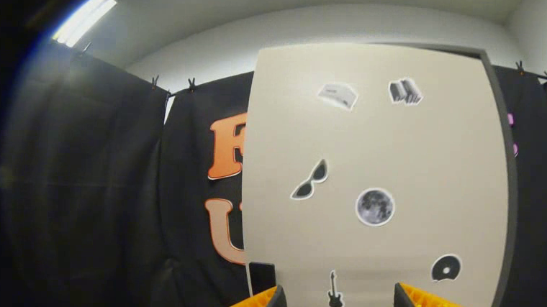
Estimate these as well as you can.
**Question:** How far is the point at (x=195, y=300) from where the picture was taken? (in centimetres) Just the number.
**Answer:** 82.2

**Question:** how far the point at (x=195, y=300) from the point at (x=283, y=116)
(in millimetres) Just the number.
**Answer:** 1011

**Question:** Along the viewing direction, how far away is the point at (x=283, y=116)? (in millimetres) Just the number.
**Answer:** 302

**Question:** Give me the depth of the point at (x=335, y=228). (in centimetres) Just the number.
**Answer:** 24.6

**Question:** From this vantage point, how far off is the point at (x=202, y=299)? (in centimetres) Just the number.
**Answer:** 80.8

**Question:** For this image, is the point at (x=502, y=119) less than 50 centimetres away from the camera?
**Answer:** Yes.

